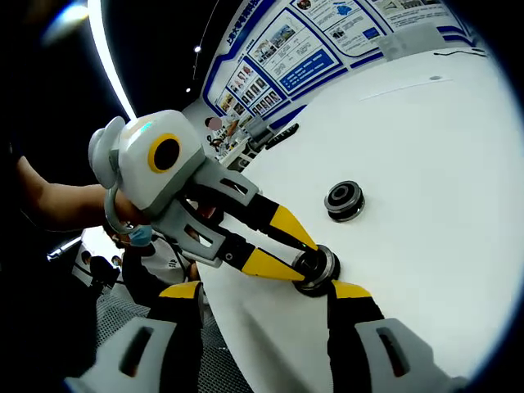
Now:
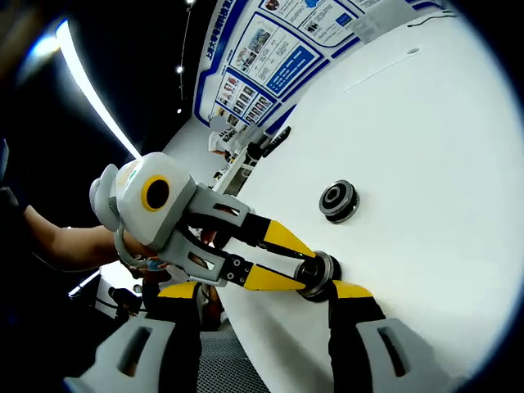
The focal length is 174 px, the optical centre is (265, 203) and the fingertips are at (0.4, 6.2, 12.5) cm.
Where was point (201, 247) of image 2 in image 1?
[201, 221]
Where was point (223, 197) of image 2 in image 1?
[232, 173]
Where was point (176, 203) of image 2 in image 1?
[182, 169]
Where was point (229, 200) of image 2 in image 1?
[238, 177]
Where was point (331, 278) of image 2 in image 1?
[331, 276]
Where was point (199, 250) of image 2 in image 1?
[198, 224]
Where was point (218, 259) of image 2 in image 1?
[218, 237]
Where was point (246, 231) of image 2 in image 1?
[251, 212]
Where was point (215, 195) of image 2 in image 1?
[224, 169]
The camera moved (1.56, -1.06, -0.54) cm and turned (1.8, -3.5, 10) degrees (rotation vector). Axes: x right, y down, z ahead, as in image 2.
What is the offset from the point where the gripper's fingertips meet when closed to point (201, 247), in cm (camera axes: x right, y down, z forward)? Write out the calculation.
In image 1: (201, 221)
Lens distortion: too large to triangulate
Depth by eye ≈ 14.0 cm
Right of the camera ≈ -5.5 cm
Down from the camera ≈ 3.8 cm
Offset = (right, down, depth) - fingertips = (-5.5, 3.8, 14.0) - (0.4, 6.2, 12.5) = (-5.9, -2.4, 1.5) cm
Between the fingers? no
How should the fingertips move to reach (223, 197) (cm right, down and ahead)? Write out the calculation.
In image 1: (232, 173)
Lens distortion: small
Without the rotation = (232, 173) rotated by (-1.8, 3.5, -10) degrees = (239, 184)
Disparity in x = 239 - 223 = 16 px
Pixels from centre = 239 - 265 = -26 px
Depth = (focal length · move right - pixels from centre · move ahead) / disparity = (174 · 1.56 - (-26) · (-0.54)) / 16 = (271.44 - 14.04) / 16 = 257.4 / 16 = 16.1 cm
Right of the camera = (x - centre x) · depth / focal length = (223 - 265) · 16.1 / 174 = -3.9 cm
Down from the camera = (y - centre y) · depth / focal length = (197 - 203) · 16.1 / 174 = -0.6 cm
Offset = (right, down, depth) - fingertips = (-3.9, -0.6, 16.1) - (0.4, 6.2, 12.5) = (-4.3, -6.8, 3.6) cm
Between the fingers? no
